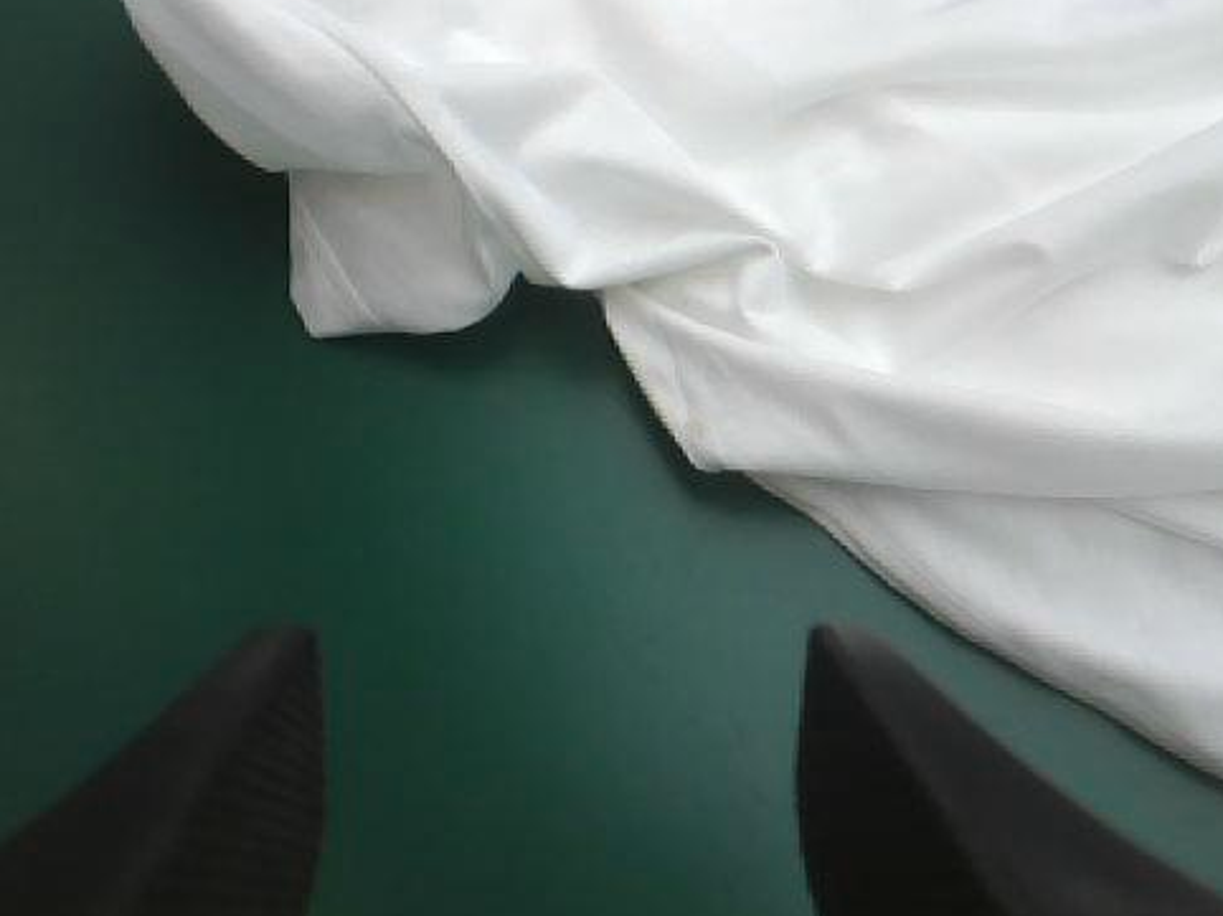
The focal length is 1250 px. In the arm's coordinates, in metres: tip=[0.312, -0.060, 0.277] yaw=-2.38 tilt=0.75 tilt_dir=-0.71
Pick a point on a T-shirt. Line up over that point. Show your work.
T-shirt: pixel (871, 244)
Where the gripper would land: (644, 817)
Error right in the picture ≈ 0.069 m
Error up in the picture ≈ 0.144 m
Picture right, in the arm's axes = (cos(yaw), sin(yaw)) = (cos(-2.38), sin(-2.38)) = (-0.724, -0.690)
Picture up, in the arm's axes = (-sin(yaw), cos(yaw)) = (0.690, -0.724)
Move = error right * picture right + error up * picture up = 0.069 * (-0.724, -0.690) + 0.144 * (0.690, -0.724) = (0.049, -0.152) m
Target = tip + move = (0.312, -0.060) + (0.049, -0.152) = (0.361, -0.212) m
Length of the move = sqrt(0.049^2 + (-0.152)^2) = 0.160 m
Lined up before moving (within 0.02 m)? 0.160 >= 0.02, so no
